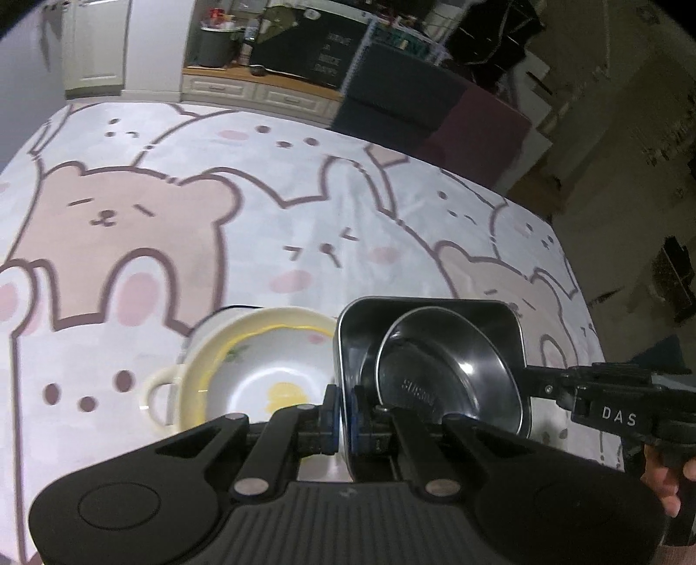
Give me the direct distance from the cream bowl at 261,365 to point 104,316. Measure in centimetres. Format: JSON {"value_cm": 18.1}
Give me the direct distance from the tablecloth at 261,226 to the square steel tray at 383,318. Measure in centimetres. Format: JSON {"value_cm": 27.0}
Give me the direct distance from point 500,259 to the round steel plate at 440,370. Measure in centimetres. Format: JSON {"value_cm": 45.5}
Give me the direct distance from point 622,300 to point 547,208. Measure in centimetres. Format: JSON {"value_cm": 117.9}
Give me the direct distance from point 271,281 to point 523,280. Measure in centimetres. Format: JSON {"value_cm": 47.4}
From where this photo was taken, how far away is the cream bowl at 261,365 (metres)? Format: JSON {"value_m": 0.275}
